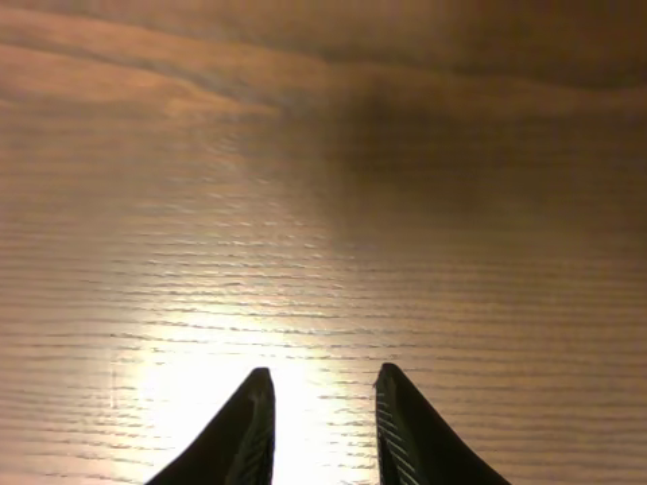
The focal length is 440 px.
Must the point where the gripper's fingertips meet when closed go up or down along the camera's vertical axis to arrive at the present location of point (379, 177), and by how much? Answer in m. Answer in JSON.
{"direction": "up", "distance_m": 0.059}

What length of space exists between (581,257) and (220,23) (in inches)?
6.33

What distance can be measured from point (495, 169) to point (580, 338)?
0.244ft

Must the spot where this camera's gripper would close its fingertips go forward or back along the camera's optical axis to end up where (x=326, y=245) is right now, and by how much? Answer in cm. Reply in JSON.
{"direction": "forward", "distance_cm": 7.1}

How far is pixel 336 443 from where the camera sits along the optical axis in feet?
0.571

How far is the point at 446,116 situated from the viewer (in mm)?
161

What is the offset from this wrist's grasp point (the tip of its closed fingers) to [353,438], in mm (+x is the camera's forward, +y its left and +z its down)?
(79, -13, 44)

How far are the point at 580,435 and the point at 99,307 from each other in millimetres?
197

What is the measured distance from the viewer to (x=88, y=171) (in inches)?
6.44

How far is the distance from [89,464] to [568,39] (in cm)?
24.7

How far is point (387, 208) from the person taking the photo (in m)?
0.164

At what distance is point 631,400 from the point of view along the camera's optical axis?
17.2 cm

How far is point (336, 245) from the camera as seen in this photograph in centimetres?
16.6

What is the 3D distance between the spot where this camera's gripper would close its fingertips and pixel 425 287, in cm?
8.4

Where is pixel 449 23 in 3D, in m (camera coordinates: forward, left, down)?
(0.157, -0.046, -0.079)

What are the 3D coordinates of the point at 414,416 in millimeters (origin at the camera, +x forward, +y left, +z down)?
(69, -14, 28)

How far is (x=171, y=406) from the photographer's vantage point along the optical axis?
17.3 centimetres

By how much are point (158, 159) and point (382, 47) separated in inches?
3.63

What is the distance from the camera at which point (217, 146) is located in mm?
162

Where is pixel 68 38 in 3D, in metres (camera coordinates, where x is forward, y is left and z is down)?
(0.158, 0.094, -0.075)

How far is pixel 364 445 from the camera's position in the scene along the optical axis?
174 mm

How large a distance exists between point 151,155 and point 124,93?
0.025m
